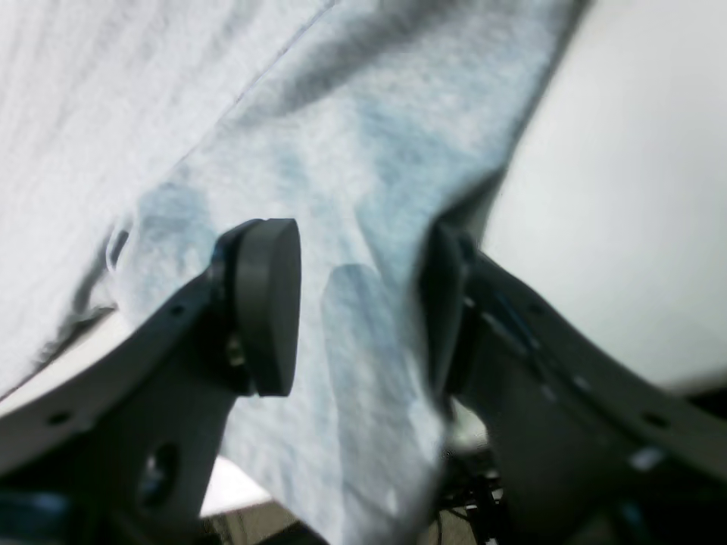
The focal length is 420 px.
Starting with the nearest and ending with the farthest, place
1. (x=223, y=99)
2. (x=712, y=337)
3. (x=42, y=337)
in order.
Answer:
(x=712, y=337)
(x=223, y=99)
(x=42, y=337)

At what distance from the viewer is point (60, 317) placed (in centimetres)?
22.8

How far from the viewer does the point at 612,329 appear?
0.09 meters

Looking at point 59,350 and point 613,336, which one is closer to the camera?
point 613,336

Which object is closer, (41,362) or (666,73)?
(666,73)

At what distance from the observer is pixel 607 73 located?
9.5 cm

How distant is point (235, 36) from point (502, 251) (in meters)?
0.15

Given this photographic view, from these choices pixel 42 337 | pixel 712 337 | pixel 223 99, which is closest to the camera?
pixel 712 337

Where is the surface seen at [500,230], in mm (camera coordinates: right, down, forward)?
(35, -11, 103)

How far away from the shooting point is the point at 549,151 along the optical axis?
0.10m

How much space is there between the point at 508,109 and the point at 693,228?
4.9 centimetres

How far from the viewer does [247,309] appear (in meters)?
0.08

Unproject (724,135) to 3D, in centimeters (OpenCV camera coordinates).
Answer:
(7.4, -2.8, 8.2)

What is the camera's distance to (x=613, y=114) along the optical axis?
0.09m

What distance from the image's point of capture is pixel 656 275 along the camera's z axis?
85 millimetres

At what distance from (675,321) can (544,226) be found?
0.03 m

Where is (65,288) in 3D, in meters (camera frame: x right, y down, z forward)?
(-0.160, 0.008, 0.229)

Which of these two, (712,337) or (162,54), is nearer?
(712,337)

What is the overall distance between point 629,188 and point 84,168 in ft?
0.86

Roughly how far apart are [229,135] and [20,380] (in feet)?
0.71

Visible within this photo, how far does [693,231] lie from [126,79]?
25.3 cm

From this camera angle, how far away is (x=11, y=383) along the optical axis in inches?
10.12

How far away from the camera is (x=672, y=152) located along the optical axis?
0.282 feet
